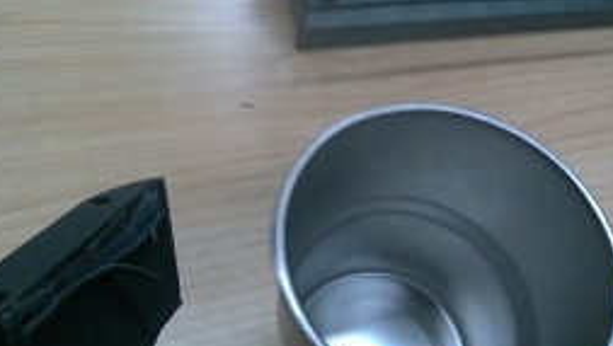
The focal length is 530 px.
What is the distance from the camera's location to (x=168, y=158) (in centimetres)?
21.8

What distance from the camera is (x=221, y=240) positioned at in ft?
0.652

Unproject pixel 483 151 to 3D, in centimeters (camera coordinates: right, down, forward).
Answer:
(4.8, -0.6, 13.8)

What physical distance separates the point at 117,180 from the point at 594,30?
0.923ft

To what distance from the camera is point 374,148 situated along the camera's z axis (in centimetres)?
13.9

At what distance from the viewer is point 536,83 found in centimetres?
26.9

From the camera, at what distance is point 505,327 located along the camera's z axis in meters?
0.151

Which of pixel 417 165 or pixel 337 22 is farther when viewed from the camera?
pixel 337 22

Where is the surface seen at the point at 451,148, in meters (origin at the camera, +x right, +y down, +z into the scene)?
(0.040, -0.007, 0.141)

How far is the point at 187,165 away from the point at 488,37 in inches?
7.11

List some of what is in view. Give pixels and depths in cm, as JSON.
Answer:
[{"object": "shiny steel cup", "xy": [449, 281], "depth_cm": 17.1}]

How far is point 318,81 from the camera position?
25.2 centimetres

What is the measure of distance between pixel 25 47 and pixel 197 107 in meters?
0.079

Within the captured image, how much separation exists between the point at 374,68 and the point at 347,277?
0.394ft

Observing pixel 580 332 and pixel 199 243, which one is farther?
pixel 199 243

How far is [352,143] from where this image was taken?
0.133 metres

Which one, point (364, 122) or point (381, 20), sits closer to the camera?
point (364, 122)

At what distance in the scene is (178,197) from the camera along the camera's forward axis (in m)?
0.208
